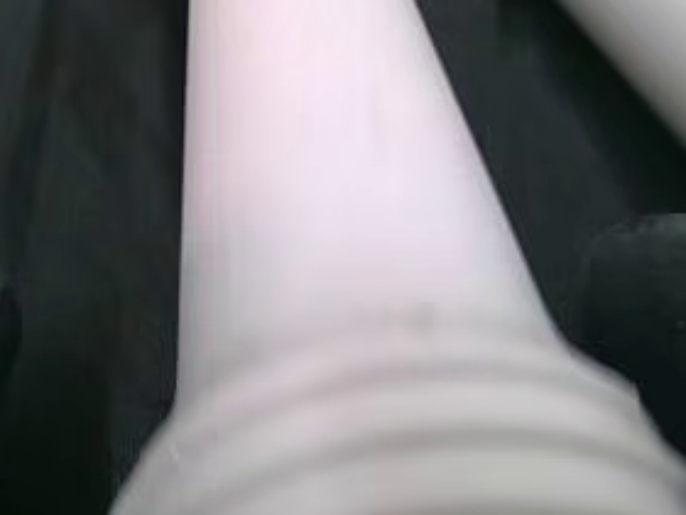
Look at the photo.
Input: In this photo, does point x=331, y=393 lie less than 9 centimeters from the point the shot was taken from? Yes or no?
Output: yes
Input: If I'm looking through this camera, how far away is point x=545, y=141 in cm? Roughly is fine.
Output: 15 centimeters
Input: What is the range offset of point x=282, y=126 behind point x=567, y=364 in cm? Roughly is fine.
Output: 3 centimeters
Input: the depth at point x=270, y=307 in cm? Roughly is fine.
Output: 9 centimeters
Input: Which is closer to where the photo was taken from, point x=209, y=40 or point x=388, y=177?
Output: point x=388, y=177
